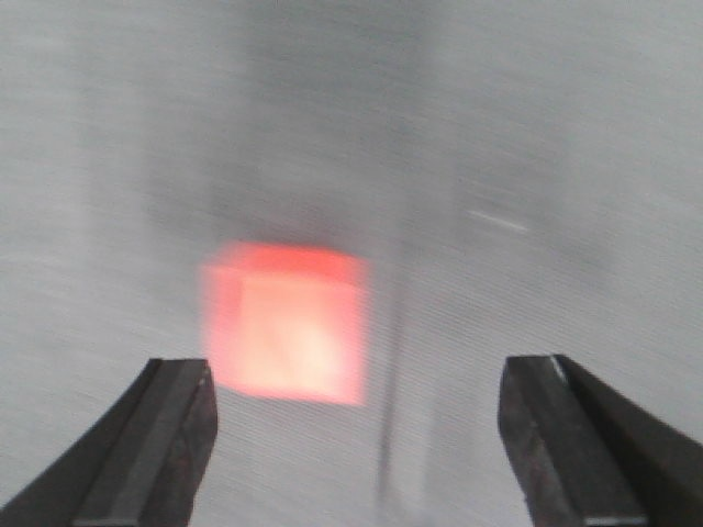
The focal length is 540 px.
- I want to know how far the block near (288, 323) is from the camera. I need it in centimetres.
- 16.5 centimetres
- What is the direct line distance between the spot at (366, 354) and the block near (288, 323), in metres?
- 0.047 metres
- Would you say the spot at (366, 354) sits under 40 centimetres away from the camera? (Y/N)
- Y
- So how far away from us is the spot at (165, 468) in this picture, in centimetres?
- 8.5 centimetres
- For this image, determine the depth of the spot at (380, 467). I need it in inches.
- 8.0 inches
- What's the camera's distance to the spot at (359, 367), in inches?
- 7.8 inches
